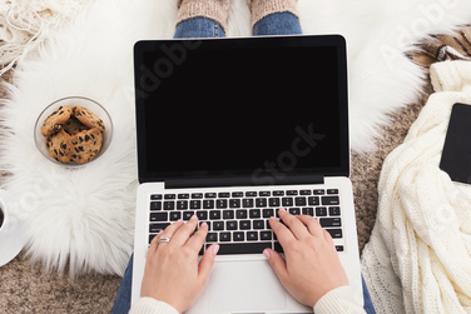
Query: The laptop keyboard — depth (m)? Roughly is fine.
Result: 1.3
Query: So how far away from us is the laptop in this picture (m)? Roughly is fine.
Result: 1.3
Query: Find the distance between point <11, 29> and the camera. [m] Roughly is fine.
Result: 1.6
